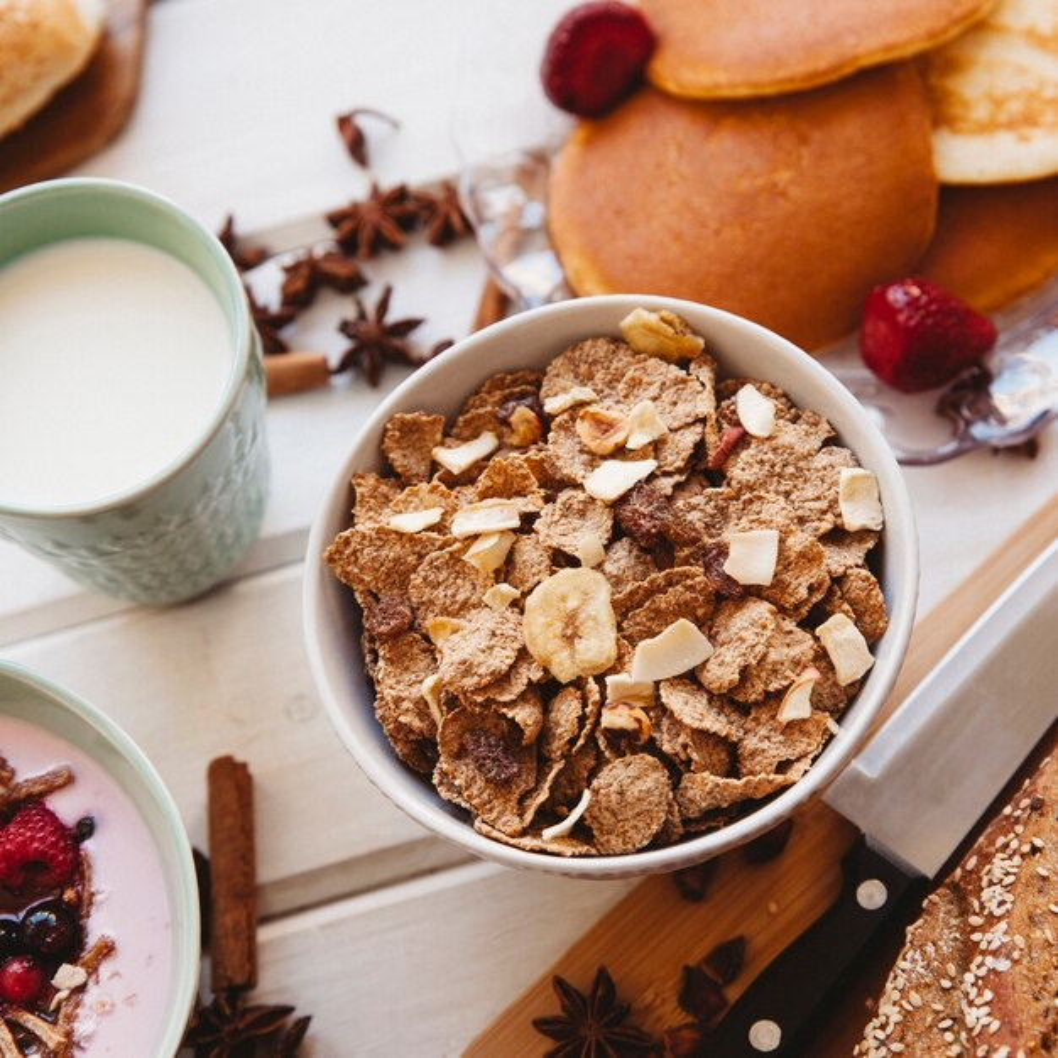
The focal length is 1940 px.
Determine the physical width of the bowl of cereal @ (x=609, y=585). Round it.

14 centimeters

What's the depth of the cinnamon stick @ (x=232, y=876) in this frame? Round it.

53 centimeters

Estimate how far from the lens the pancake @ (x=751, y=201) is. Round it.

54 centimeters

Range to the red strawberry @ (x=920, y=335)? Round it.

52 centimeters

